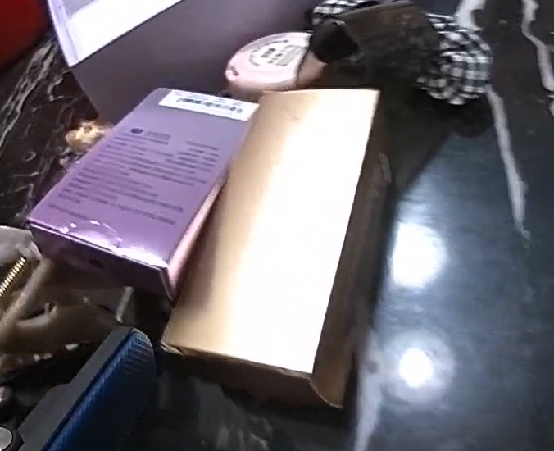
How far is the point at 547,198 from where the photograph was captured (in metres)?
0.165

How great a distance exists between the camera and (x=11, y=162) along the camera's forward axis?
28.3cm

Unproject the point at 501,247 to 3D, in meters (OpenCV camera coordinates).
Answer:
(0.076, 0.008, 0.161)

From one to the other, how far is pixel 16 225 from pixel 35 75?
0.153 m

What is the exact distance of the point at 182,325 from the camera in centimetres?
13.8

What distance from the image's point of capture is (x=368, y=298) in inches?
6.56

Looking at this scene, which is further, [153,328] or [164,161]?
[153,328]

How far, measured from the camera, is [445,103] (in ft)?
0.673

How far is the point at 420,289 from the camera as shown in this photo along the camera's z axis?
16.3 cm

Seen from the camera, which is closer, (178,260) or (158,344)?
(178,260)

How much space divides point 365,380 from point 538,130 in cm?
12.1

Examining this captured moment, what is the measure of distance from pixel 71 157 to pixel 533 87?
239 millimetres

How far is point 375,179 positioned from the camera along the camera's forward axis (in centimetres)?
16.7

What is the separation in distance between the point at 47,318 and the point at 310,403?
90 mm

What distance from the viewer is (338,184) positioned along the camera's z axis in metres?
0.148

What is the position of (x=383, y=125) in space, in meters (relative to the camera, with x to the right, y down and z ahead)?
(0.037, -0.035, 0.171)

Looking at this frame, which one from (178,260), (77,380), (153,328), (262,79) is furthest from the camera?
(262,79)
